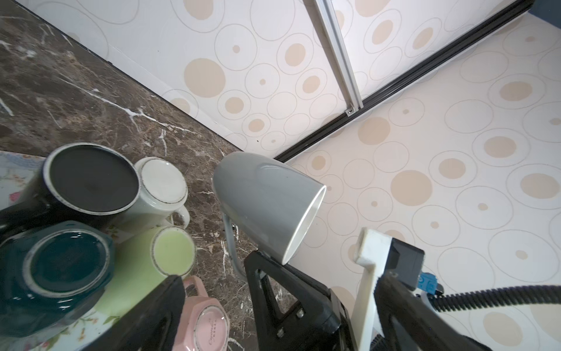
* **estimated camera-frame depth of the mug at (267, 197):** 169 millimeters.
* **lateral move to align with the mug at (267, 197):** Left 10 millimeters.
